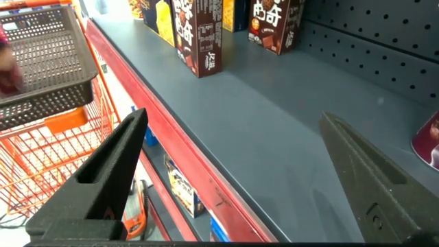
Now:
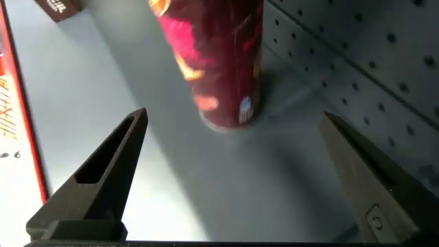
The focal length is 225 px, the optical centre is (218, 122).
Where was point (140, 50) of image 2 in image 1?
[297, 92]
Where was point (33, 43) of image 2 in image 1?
[169, 84]
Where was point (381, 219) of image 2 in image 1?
on the gripper
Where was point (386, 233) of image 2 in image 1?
on the gripper
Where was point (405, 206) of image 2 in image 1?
on the gripper
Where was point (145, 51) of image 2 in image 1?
[302, 92]
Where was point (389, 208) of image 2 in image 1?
on the gripper
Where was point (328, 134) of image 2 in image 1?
on the gripper
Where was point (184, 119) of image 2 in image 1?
[389, 146]
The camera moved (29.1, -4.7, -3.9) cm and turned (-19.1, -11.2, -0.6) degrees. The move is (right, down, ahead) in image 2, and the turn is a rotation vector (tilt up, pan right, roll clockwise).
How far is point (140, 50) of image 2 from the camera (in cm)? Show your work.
In image 1: (297, 92)
Lens distortion: small
Without the rotation = (297, 92) rotated by (19.1, 11.2, 0.6) degrees = (365, 2)
Parallax in x = 365 - 140 = 225 px
Pixels from centre = 365 - 218 = 147 px
Depth = (focal length × move right - pixels from centre × move ahead) / parallax = (225 × 29.1 - 147 × (-3.9)) / 225 = (6547.5 - (-573.3)) / 225 = 7120.8 / 225 = 31.6 cm
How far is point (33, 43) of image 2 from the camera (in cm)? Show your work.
In image 1: (169, 84)
Lens distortion: small
Without the rotation = (169, 84) rotated by (19.1, 11.2, 0.6) degrees = (212, 0)
Parallax in x = 212 - 33 = 179 px
Pixels from centre = 212 - 218 = -6 px
Depth = (focal length × move right - pixels from centre × move ahead) / parallax = (225 × 29.1 - (-6) × (-3.9)) / 179 = (6547.5 - 23.4) / 179 = 6524.1 / 179 = 36.4 cm
